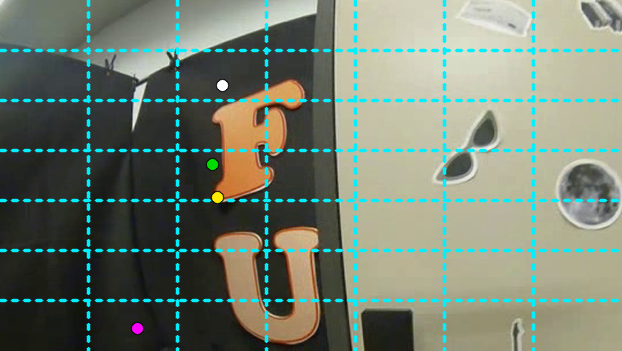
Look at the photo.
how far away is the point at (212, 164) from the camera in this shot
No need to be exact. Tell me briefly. Roughly 44 inches from the viewpoint.
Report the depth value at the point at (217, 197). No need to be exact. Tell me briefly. Depth: 43 inches.
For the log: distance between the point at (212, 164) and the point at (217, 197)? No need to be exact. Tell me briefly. Approximately 5 inches.
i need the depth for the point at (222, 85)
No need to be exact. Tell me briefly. 47 inches from the camera.
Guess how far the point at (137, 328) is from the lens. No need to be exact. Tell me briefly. Estimated at 41 inches.
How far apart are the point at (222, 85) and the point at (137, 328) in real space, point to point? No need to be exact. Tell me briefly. Best guess: 36 inches.
